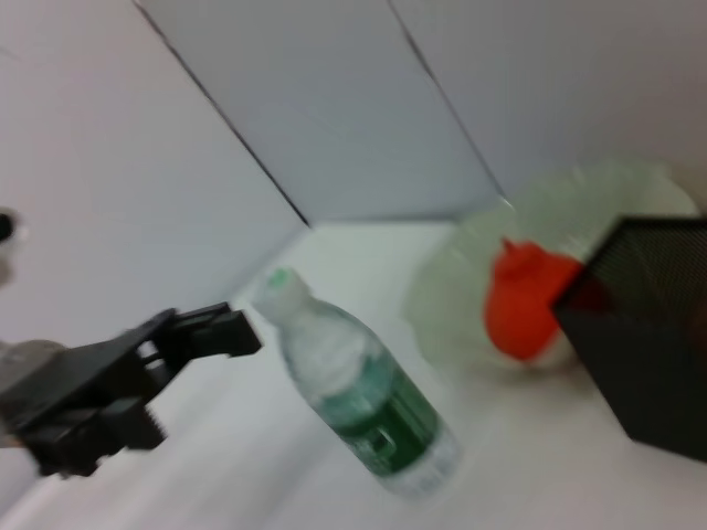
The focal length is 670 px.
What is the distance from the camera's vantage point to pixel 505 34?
51.8 cm

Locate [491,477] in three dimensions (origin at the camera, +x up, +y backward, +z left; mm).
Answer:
(-132, -419, -81)

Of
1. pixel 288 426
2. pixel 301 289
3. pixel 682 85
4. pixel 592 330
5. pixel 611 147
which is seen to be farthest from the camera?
pixel 288 426

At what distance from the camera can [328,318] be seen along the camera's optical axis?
1.309 ft

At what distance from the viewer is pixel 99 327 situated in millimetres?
860

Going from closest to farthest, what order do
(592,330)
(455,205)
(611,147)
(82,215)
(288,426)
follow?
(592,330), (611,147), (288,426), (455,205), (82,215)

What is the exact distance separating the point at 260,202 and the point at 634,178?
57.9cm

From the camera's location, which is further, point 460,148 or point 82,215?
point 82,215

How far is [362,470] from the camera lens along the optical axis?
1.624ft

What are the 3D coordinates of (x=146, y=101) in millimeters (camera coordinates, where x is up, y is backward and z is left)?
(214, -868, 276)

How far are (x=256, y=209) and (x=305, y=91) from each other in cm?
25.3

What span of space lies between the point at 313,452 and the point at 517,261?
23.4 cm

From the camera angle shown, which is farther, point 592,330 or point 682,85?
point 682,85

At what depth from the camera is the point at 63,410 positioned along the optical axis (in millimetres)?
384

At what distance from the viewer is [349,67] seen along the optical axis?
673mm

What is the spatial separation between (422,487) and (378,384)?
86 mm

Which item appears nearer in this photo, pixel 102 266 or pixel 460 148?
pixel 460 148

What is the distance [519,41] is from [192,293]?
0.578 meters

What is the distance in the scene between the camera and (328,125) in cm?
77.3

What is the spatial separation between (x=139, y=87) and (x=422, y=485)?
652 mm

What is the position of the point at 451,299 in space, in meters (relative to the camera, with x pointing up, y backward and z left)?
(-0.027, -0.537, -0.073)

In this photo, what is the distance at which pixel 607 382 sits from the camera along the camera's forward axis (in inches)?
13.87

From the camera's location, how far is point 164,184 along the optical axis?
0.889 metres
